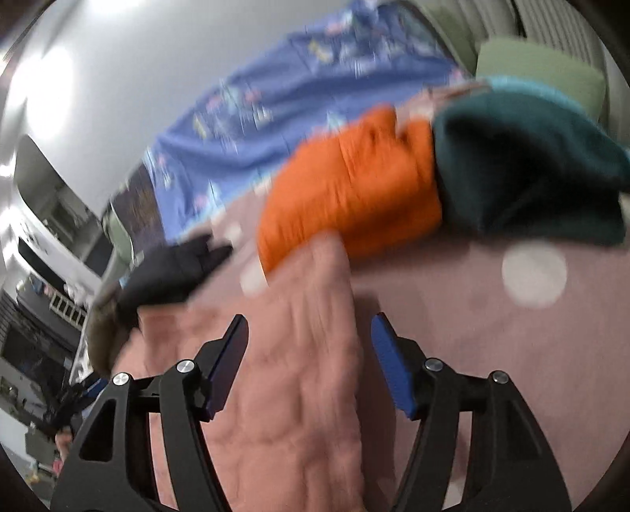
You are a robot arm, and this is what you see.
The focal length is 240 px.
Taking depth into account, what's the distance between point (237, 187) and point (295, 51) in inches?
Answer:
25 inches
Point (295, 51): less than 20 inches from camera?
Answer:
No
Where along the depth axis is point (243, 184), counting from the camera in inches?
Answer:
36 inches
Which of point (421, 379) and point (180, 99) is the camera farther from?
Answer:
Point (180, 99)
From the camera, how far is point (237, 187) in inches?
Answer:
37 inches
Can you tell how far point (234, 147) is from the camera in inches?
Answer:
36 inches
